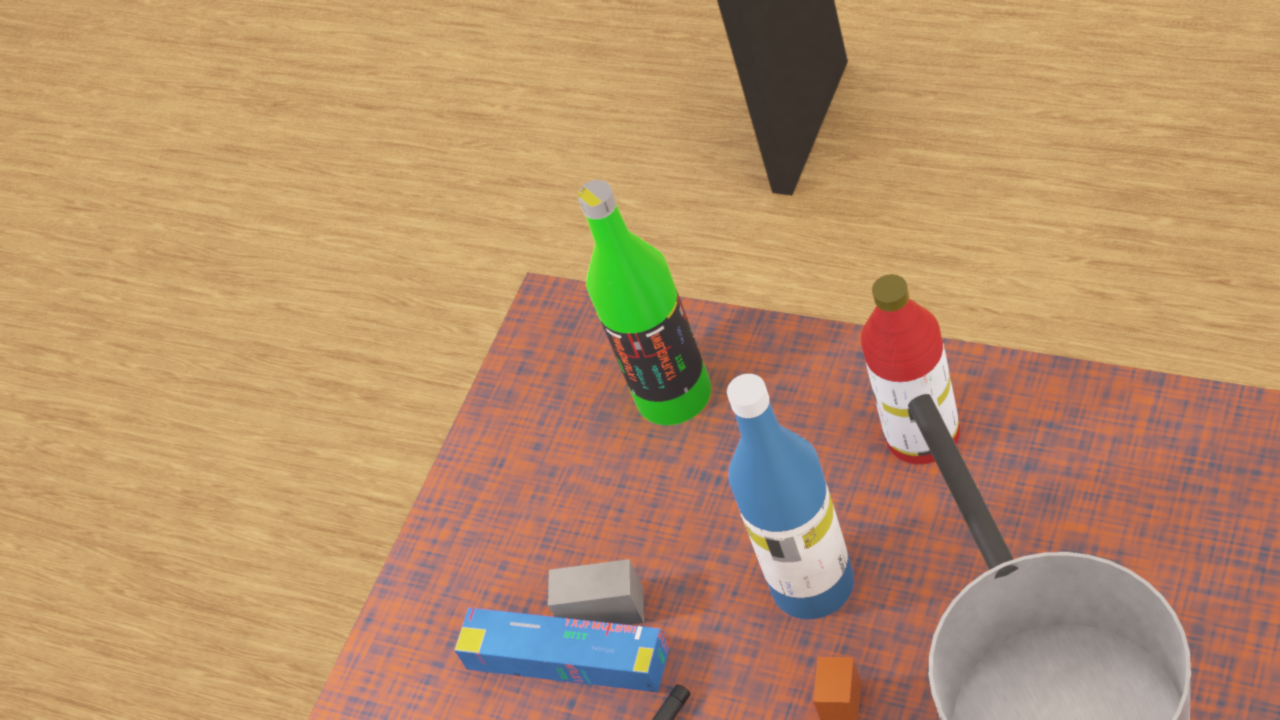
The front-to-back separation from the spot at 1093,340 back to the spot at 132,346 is 0.5 m.
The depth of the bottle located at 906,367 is 1.7 m.
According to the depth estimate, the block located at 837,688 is 1.6 m from the camera.
